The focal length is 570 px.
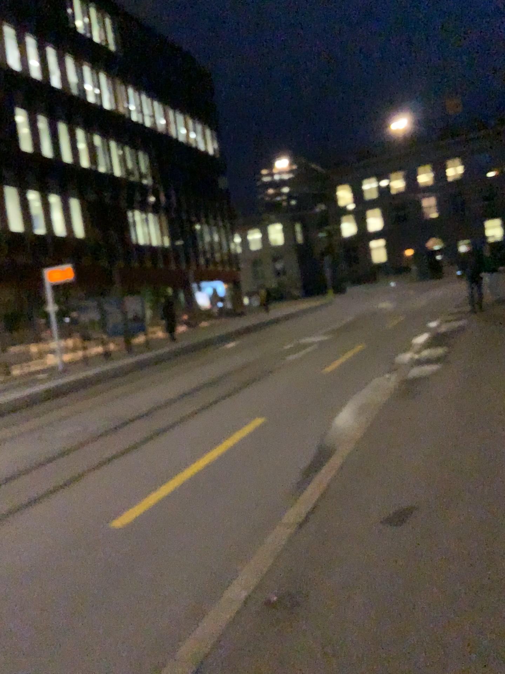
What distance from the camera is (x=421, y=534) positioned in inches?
124

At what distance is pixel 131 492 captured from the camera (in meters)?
4.91

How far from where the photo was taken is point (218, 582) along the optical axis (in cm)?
322

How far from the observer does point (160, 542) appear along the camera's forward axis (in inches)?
152

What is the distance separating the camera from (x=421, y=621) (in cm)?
240

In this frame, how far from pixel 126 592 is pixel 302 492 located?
1.46 m

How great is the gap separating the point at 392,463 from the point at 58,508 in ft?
9.10

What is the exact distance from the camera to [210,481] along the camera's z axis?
490 cm

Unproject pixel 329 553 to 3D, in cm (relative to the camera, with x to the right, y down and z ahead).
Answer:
(43, 123, 313)

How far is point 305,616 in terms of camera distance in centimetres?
257

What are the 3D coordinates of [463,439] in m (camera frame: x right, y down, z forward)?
(1.72, 0.89, 4.61)

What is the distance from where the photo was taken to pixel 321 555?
3.11 meters

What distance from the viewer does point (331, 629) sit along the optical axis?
96.1 inches

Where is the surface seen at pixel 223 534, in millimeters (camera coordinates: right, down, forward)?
(-187, 1377, 3826)
